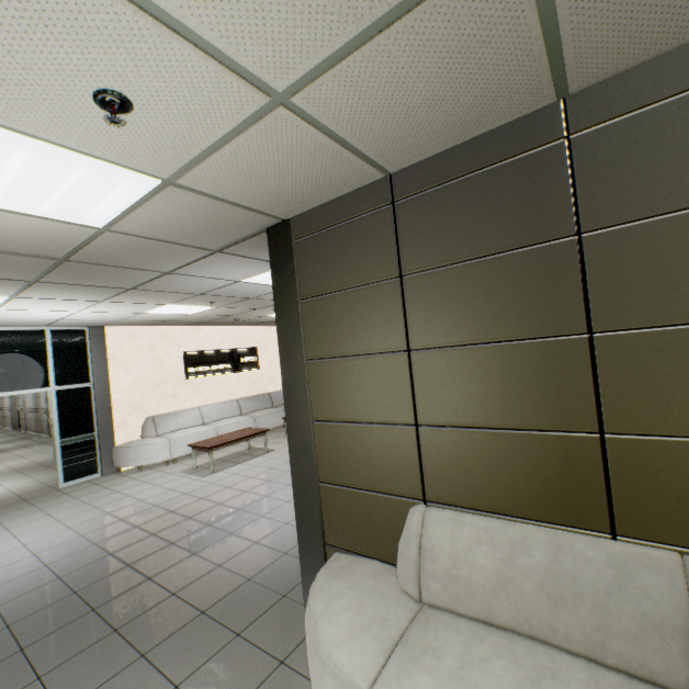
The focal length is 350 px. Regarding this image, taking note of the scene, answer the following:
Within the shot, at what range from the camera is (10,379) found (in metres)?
6.73

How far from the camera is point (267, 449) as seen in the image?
325 inches

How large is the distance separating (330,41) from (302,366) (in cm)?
208

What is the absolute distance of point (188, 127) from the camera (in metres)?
1.69

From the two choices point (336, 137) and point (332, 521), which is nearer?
point (336, 137)

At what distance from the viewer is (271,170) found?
2147 millimetres

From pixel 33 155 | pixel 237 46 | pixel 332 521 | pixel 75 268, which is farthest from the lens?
pixel 75 268

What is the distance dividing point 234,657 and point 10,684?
1624 mm

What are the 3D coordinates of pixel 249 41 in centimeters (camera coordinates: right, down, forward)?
(-34, -109, 127)

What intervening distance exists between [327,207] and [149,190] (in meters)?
1.20

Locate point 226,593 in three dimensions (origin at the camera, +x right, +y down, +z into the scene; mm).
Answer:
(-1110, 2345, 3313)

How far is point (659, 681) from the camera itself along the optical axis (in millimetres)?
1435

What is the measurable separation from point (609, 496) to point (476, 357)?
0.93 metres

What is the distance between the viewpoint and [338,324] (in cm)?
269

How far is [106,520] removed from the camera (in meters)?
5.29

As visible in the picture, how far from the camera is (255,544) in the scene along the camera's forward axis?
4133 mm

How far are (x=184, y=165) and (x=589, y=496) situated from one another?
283cm

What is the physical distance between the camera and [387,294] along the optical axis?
2.42m

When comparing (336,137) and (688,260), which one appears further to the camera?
(336,137)

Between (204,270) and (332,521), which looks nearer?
(332,521)

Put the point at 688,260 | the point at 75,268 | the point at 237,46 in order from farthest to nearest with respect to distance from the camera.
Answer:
the point at 75,268 → the point at 688,260 → the point at 237,46

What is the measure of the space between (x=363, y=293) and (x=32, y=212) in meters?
2.29

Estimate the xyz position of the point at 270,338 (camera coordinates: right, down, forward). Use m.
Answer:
(-2.49, -0.20, 11.88)
